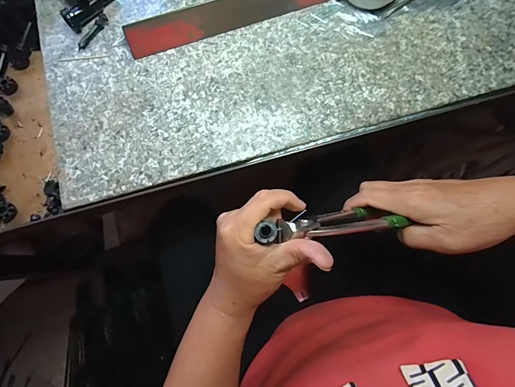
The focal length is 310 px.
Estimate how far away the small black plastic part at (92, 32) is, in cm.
35.5
